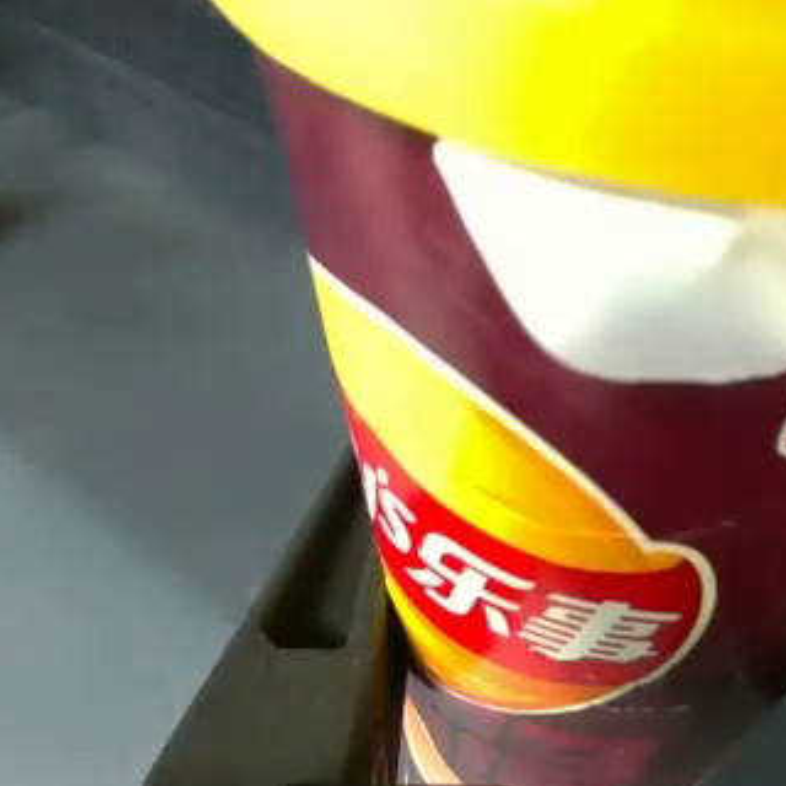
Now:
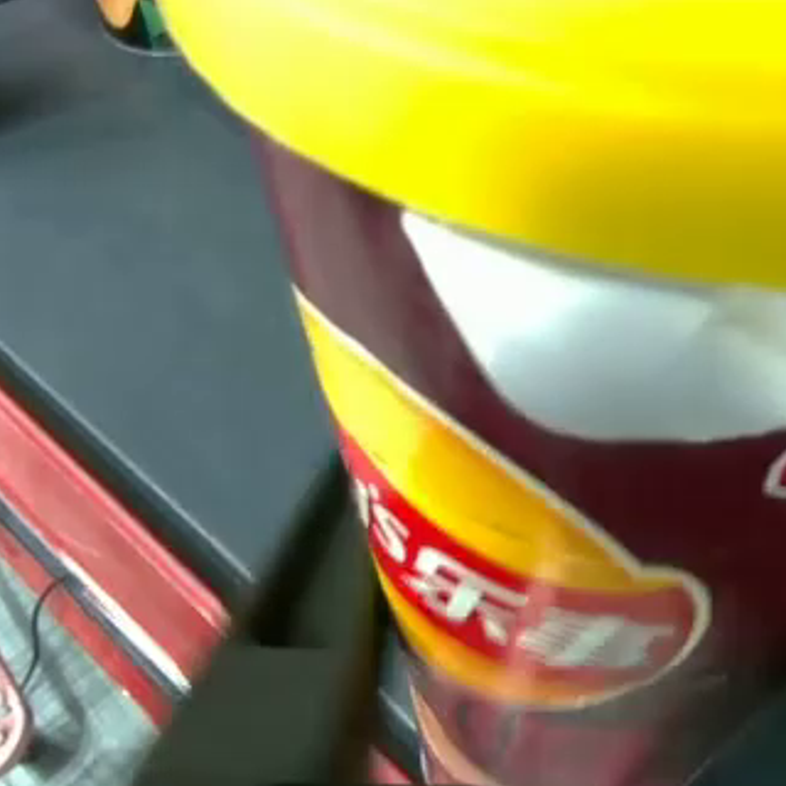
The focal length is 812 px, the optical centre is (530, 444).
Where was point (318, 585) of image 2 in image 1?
on the gripper
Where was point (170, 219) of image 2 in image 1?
out of view
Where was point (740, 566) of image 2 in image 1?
on the gripper
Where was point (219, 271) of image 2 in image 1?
out of view
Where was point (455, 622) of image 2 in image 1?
on the gripper
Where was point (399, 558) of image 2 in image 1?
on the gripper
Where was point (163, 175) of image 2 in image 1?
out of view
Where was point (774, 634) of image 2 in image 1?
on the gripper
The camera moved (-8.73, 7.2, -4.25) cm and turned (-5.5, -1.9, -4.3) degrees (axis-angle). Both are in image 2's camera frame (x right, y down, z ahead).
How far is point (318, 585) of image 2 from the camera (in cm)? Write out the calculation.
In image 1: it moves with the camera, so can't triangulate
Depth by eye ≈ 9.2 cm
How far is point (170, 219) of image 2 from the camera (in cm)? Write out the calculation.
In image 1: out of view, so can't triangulate
Depth by eye ≈ 31.8 cm
